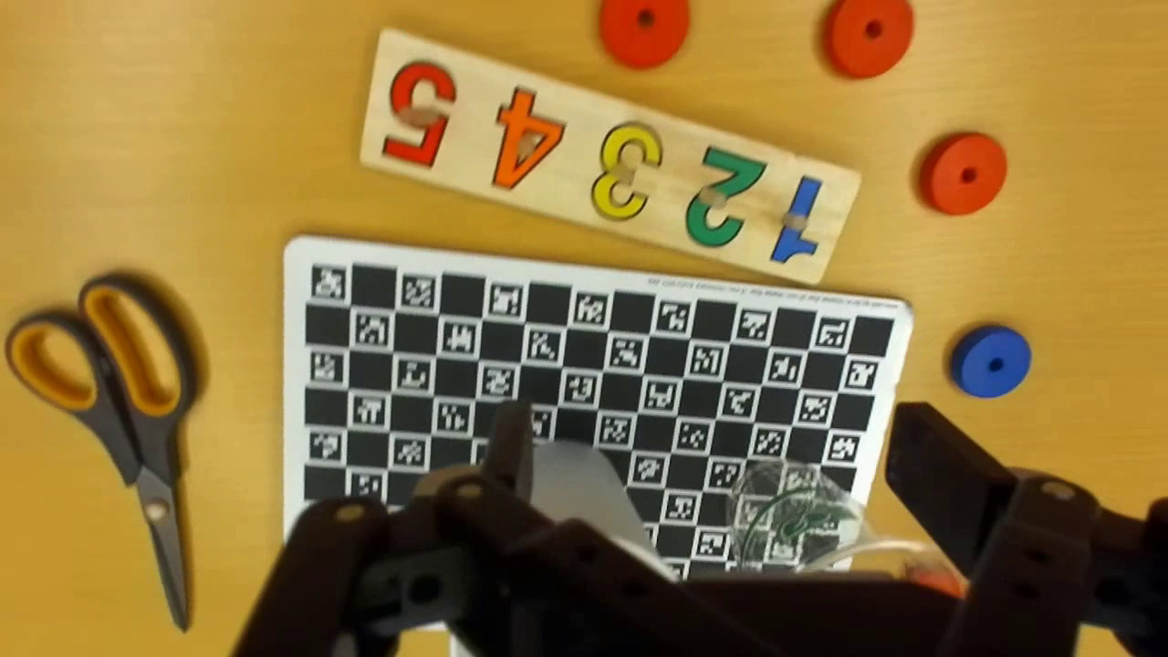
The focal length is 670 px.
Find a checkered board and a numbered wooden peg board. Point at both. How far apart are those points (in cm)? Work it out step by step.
Checkered board: pixel (707, 377), depth ≈ 33.0 cm
Numbered wooden peg board: pixel (513, 138), depth ≈ 28.8 cm
Gap across the image ≈ 14.0 cm
Depth gap = 33.0 - 28.8 = 4.2 cm
Distance = √(gap across the image² + depth gap²) = √(14.0² + 4.2²) = 14.6 cm
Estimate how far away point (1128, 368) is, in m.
0.354
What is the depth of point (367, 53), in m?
0.280
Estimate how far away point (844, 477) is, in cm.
35.1
